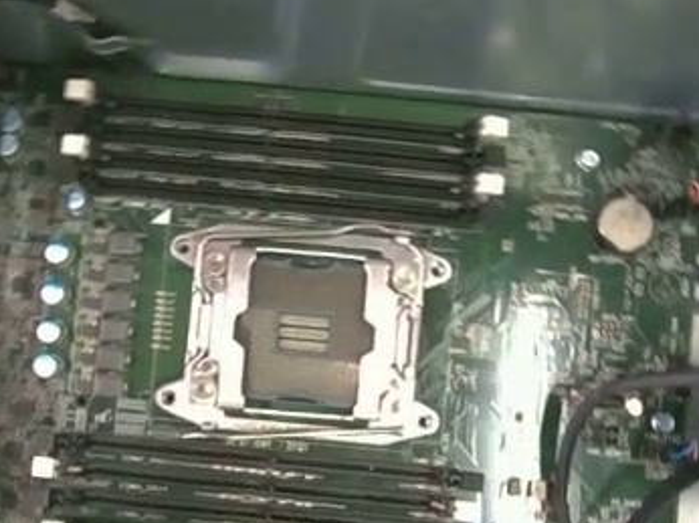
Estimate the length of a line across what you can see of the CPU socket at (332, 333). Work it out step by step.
Real span ≈ 8.4 cm
Edges: (190, 322), (418, 340)
Apparent span = √((418 - 190)² + (340 - 322)²) = 229 px
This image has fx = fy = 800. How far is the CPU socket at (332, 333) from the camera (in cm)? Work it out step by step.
Distance from the camera = focal length × real span / apparent span = 800 × 8.4 / 229 = 29.3 cm
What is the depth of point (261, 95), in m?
0.301
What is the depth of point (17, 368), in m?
0.299
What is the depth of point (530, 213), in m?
0.299
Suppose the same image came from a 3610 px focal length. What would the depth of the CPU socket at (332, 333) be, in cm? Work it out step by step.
Distance from the camera = focal length × real span / apparent span = 3610 × 8.4 / 229 = 132.4 cm
